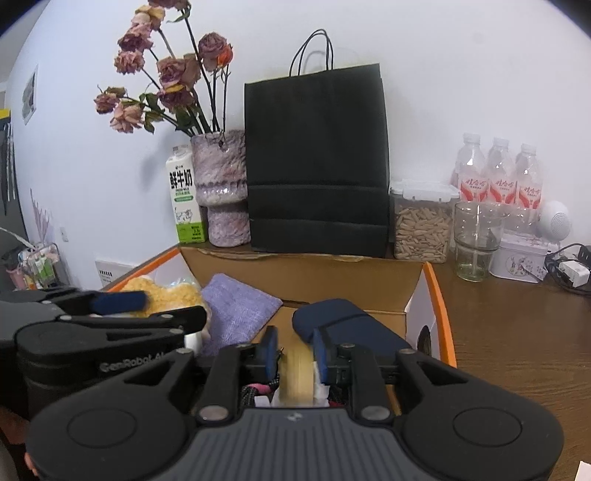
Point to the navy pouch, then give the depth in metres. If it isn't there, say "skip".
347,326, 0.24 m
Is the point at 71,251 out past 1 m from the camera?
yes
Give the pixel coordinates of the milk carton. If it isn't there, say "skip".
187,200
